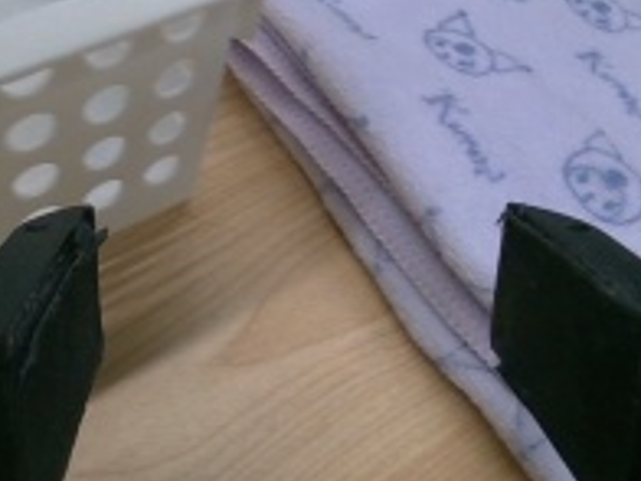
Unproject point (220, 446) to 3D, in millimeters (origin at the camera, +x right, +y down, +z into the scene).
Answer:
(-22, 44, 152)

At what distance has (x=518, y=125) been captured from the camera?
18.7 centimetres

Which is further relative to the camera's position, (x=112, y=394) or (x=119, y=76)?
(x=112, y=394)

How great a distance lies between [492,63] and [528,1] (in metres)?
0.038

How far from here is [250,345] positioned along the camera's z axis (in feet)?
0.545

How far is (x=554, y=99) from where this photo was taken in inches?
7.82

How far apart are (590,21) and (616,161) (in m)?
0.057

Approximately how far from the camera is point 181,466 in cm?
14.7

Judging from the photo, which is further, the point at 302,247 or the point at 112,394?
the point at 302,247

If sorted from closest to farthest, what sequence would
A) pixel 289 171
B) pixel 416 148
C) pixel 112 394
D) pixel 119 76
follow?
pixel 119 76 < pixel 112 394 < pixel 416 148 < pixel 289 171

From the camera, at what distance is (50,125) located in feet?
0.393

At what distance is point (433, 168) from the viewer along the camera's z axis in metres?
0.171

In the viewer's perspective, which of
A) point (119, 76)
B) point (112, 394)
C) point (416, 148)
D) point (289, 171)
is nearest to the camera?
point (119, 76)

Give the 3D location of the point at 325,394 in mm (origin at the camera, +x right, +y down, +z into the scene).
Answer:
(1, 35, 164)

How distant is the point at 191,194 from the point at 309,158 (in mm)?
34

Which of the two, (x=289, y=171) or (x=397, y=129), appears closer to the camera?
(x=397, y=129)

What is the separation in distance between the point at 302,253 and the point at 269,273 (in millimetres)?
11

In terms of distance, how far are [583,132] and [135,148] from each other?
0.118 metres

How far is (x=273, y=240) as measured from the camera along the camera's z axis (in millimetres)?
184

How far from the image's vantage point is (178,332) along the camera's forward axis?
0.163 metres

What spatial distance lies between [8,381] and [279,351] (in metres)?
0.106

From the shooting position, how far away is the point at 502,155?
7.10 inches

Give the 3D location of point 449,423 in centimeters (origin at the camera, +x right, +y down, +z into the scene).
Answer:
(2.9, 4.1, 16.8)
